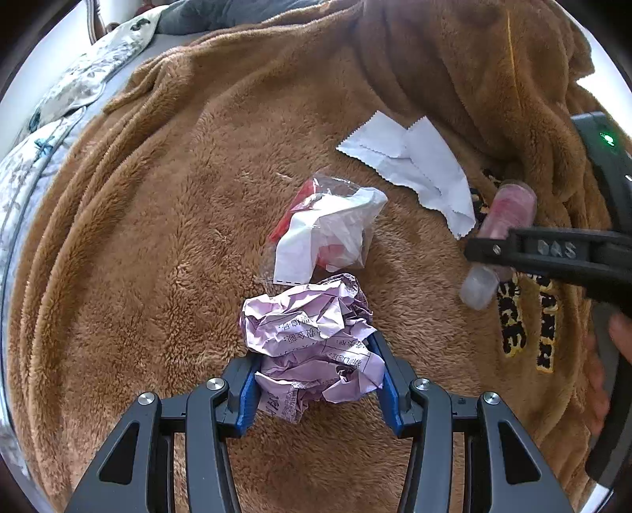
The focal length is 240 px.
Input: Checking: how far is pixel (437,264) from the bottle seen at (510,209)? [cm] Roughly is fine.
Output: 8 cm.
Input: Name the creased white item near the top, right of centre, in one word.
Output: Paper
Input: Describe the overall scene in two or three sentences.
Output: A black gripper with blue pads reaches in from the bottom edge toward a crumpled, printed purple paper on a fuzzy brown surface. Nearby are a clear plastic wrapper with red and white parts, a creased white piece of paper and a small clear container with a pinkish part. On the right, a hand is partly visible by another black device.
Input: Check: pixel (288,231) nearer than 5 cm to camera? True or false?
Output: False.
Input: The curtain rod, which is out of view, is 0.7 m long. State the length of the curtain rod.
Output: 0.7 m
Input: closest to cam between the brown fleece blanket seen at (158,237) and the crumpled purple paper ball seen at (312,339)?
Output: The crumpled purple paper ball.
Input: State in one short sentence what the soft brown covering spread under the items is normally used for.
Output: It is normally used to keep someone warm.
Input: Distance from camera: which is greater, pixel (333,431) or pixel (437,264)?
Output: Pixel (437,264).
